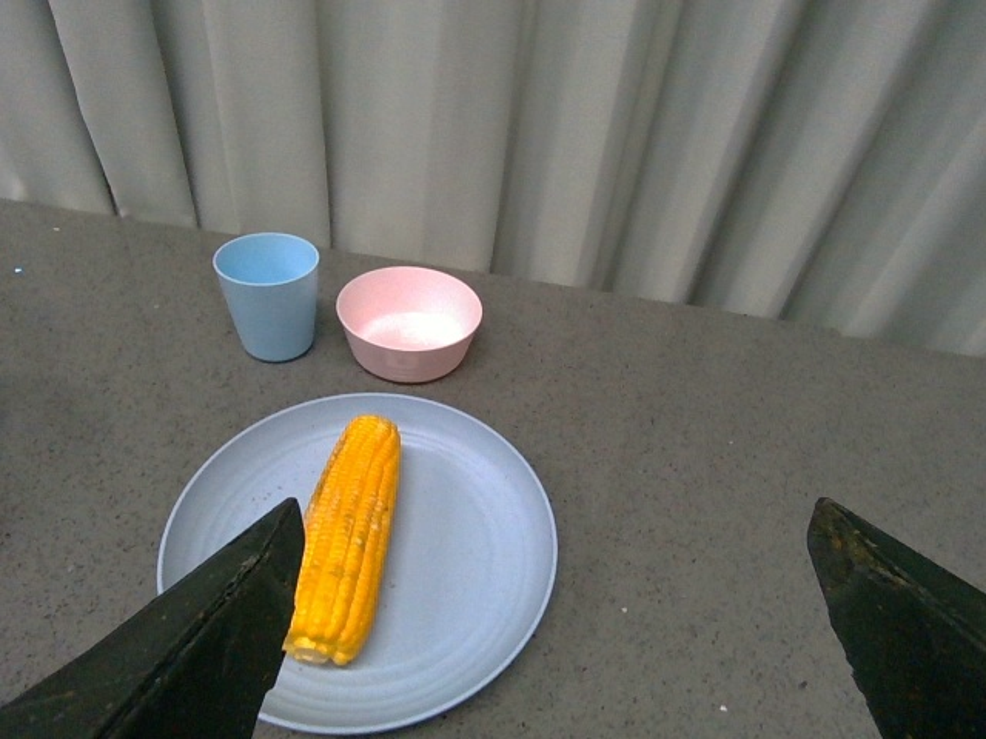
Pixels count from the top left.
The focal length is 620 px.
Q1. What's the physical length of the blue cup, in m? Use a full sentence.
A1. The estimated length of the blue cup is 0.103 meters.

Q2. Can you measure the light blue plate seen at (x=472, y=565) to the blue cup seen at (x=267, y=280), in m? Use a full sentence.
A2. A string stretched from the light blue plate seen at (x=472, y=565) to the blue cup seen at (x=267, y=280) would measure 0.291 meters.

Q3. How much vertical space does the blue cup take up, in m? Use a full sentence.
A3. The blue cup stands 0.084 meters high.

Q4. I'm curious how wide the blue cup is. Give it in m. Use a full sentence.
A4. The true width of the blue cup is 0.066 meters.

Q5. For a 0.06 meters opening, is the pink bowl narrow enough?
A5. no

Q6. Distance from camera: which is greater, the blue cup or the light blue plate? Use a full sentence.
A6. When the blue cup and the light blue plate are compared by camera distance, the farther is the blue cup.

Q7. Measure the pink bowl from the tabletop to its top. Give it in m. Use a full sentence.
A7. In this pose, the height of the pink bowl is 0.044 meters.

